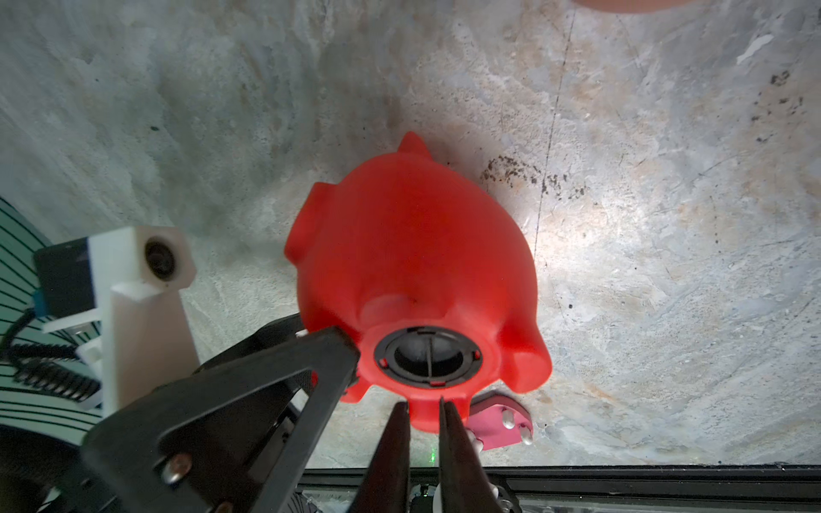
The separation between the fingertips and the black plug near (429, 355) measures 28 millimeters.
